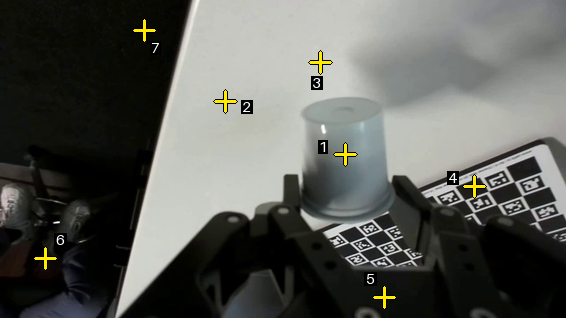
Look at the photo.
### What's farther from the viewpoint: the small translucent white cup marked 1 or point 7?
Point 7

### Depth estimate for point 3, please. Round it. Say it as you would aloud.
Seventeen centimetres

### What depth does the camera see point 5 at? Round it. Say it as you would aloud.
Eight centimetres

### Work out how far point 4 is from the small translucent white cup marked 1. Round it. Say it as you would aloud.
Twenty centimetres

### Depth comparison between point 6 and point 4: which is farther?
Point 6

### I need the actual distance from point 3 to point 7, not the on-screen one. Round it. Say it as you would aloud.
One hundred nine centimetres

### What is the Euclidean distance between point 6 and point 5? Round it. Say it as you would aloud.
Two hundred four centimetres

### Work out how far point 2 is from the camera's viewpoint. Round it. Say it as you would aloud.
Nineteen centimetres

